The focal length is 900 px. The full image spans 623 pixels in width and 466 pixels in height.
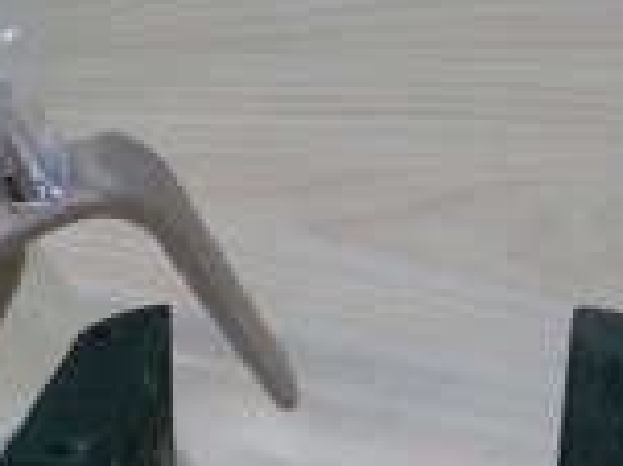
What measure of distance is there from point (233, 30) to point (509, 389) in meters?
0.206

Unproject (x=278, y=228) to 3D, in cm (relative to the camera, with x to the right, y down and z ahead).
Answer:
(-0.9, -0.1, 25.8)

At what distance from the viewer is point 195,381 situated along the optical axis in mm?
224

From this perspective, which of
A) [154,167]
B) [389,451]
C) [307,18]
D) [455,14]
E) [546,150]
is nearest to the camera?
[154,167]

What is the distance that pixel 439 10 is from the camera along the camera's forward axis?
31.8 cm

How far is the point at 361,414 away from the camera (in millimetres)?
202

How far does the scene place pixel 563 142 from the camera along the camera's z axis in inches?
9.84

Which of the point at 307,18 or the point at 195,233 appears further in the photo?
the point at 307,18

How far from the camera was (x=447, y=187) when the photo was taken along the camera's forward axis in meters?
0.249

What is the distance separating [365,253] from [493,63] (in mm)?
85

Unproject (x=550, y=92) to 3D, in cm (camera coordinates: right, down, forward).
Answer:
(7.0, -4.0, 26.7)

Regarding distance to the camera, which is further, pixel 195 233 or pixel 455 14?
pixel 455 14

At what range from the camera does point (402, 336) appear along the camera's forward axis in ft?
0.706

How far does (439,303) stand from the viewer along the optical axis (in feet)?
0.722

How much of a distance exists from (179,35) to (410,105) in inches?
4.74

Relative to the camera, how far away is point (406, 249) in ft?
0.777

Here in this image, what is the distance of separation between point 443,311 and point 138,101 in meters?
0.165

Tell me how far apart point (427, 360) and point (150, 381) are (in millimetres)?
125

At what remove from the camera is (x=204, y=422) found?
21.4 cm

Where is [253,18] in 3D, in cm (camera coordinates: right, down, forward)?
(-2.2, -8.2, 35.5)

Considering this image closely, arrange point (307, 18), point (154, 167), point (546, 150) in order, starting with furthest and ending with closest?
point (307, 18) → point (546, 150) → point (154, 167)

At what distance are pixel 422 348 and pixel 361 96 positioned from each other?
0.358ft
